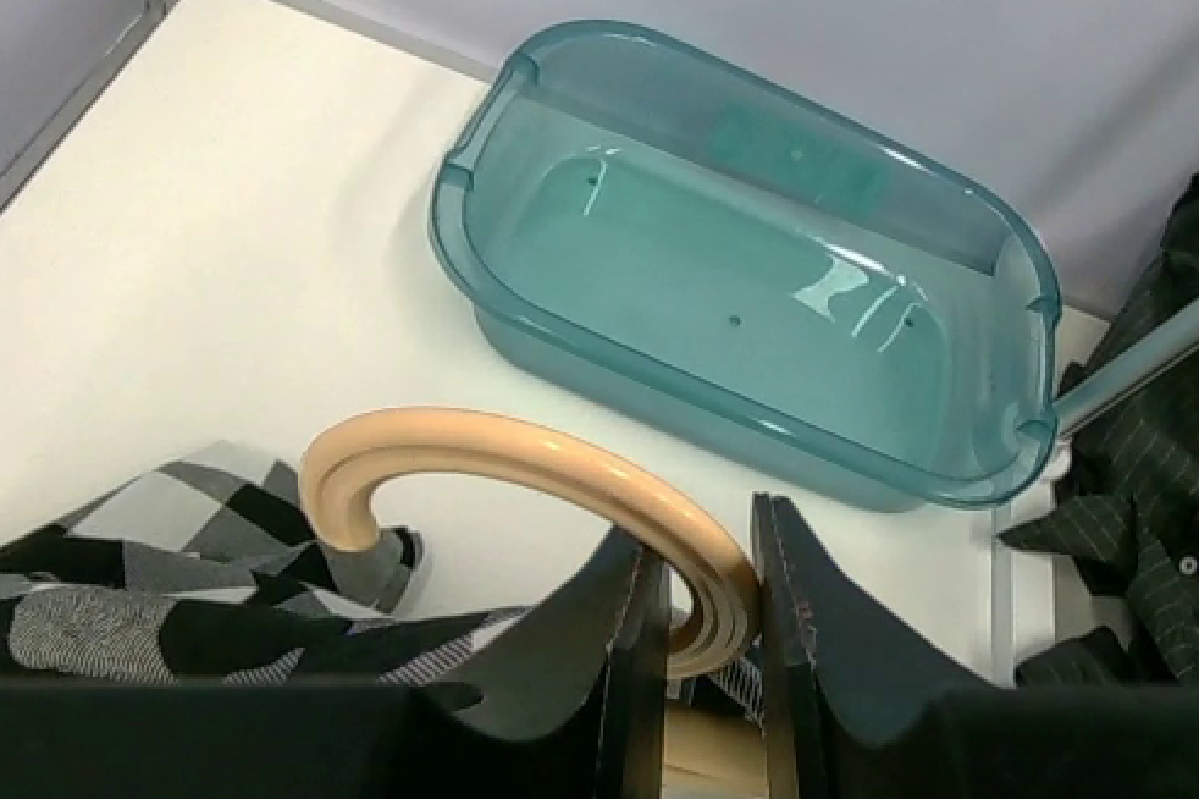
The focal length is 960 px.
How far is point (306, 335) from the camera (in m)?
0.504
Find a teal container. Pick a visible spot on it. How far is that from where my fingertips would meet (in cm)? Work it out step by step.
Where the fingertips would meet: at (719, 526), depth ≈ 14.9 cm
Teal container: at (682, 240), depth ≈ 63.0 cm
Ahead = object depth - fingertip depth = 63.0 - 14.9 = 48.1 cm
Right of the fingertips ≈ -3.0 cm
Down from the fingertips ≈ -12.6 cm
Total distance = √(ahead² + right² + down²) = √(48.1² + (-3.0)² + (-12.6)²) = 49.8 cm
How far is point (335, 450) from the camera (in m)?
0.132
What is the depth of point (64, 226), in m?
0.488
